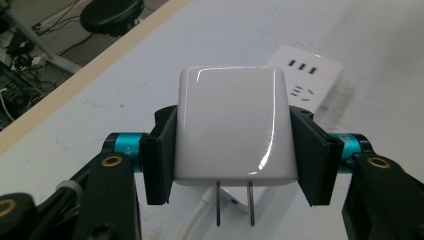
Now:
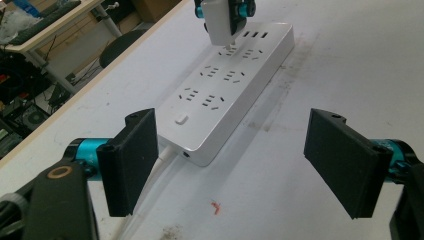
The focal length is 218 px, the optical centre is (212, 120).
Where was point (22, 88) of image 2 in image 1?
out of view
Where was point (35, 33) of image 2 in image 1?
out of view
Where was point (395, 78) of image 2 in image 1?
out of view
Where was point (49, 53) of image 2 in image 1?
out of view
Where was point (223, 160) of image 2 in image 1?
[269, 209]
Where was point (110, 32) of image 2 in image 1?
out of view
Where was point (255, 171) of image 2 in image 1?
[303, 228]
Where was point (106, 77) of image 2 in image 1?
[114, 67]
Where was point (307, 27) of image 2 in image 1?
[348, 63]
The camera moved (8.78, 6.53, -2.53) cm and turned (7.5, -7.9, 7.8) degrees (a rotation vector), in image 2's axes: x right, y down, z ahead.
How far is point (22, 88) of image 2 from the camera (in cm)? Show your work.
Same point in image 1: out of view, so can't triangulate
Estimated depth ≈ 198.9 cm
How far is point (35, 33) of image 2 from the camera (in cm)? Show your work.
Same point in image 1: out of view, so can't triangulate
Estimated depth ≈ 115.3 cm
